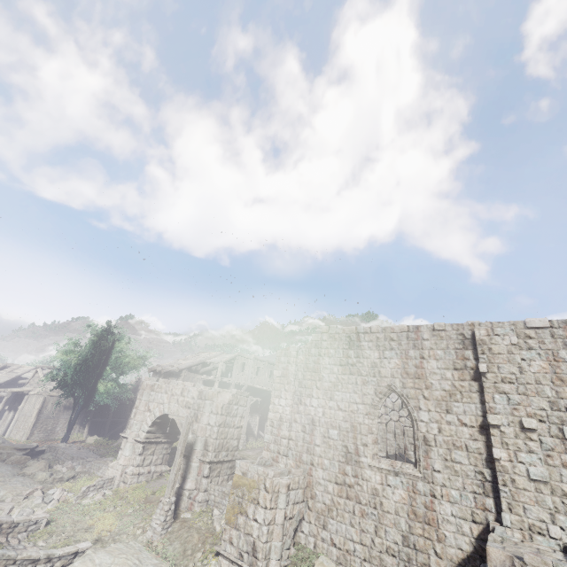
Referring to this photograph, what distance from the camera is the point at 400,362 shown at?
12.9 meters

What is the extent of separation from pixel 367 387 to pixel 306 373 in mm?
3258

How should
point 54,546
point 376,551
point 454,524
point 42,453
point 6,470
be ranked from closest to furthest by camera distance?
point 454,524, point 376,551, point 54,546, point 6,470, point 42,453

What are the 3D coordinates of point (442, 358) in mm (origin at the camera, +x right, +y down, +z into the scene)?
(6744, 3175, 12023)

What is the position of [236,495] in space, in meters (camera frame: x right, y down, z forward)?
(-1.92, 8.78, 11.73)

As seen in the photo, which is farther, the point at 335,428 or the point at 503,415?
the point at 335,428

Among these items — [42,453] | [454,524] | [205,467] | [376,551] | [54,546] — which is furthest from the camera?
[42,453]

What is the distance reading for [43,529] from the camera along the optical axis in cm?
1292

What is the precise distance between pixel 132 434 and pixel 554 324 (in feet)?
75.2

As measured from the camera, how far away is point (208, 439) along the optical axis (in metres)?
16.0

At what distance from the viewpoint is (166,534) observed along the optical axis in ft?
41.8

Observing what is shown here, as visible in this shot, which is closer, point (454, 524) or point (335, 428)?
point (454, 524)

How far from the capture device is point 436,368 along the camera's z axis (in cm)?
1200

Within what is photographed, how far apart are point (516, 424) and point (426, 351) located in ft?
12.2

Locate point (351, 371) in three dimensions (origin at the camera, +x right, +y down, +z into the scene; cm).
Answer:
(333, 433, 1392)

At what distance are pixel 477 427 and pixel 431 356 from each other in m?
2.90

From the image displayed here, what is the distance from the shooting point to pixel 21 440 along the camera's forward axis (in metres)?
31.4

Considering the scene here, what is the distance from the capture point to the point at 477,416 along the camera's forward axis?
10617 millimetres

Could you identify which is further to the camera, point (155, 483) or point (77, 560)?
point (155, 483)

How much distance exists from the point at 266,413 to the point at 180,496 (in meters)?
20.3

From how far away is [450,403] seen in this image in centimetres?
1124

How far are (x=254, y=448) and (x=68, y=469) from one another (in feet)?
47.7

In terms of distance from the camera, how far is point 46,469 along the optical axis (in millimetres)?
19625
